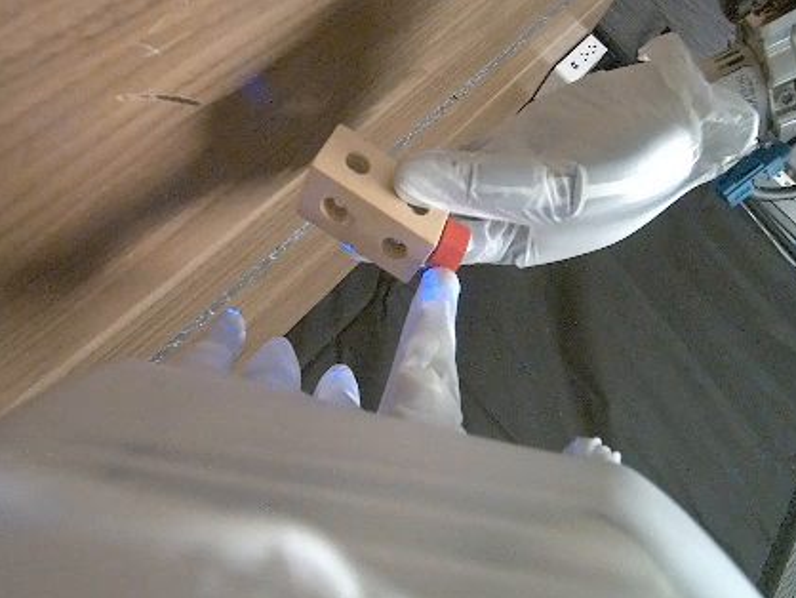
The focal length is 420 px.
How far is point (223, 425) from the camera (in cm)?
6.5
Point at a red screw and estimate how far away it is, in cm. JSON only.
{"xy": [454, 244], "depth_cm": 19.0}
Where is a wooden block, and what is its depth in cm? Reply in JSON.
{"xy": [368, 200], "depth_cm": 17.4}
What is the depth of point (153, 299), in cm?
26.3
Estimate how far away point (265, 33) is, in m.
0.181
